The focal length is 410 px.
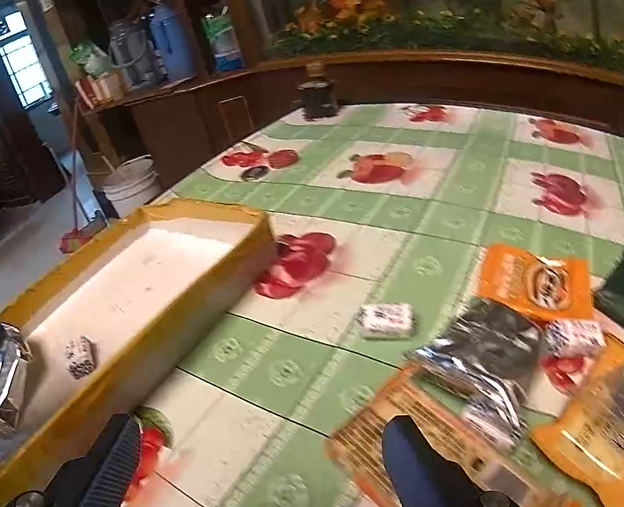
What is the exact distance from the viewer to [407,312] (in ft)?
0.811

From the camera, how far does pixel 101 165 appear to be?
2.138 m

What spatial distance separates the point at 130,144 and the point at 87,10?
850 millimetres

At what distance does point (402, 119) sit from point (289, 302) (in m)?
0.408

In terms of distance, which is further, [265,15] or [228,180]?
[265,15]

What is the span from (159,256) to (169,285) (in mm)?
56

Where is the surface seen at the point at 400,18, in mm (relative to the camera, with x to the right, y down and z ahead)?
(308, -776, 1156)

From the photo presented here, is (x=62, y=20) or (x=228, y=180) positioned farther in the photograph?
(x=62, y=20)

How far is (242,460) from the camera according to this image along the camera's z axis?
196 millimetres

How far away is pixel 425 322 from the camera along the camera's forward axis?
25.7 cm

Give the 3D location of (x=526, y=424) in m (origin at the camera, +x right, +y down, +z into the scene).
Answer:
(0.112, 0.081, 0.173)

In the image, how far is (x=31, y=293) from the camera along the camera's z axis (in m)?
0.320

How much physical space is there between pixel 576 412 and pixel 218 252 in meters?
0.309

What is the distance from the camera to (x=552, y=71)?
943 mm

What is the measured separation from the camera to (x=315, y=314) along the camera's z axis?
282mm

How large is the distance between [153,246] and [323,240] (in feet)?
0.589

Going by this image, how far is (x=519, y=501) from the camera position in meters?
0.135

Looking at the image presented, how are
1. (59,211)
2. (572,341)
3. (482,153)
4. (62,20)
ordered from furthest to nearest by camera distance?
(59,211) → (62,20) → (482,153) → (572,341)

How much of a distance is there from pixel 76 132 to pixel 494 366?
2436mm

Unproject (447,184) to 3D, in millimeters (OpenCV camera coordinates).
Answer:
(139, -74, 400)

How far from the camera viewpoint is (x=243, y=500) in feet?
0.580

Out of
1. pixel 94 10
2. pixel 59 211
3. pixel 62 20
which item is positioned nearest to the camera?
pixel 62 20

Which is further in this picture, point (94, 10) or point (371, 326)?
point (94, 10)
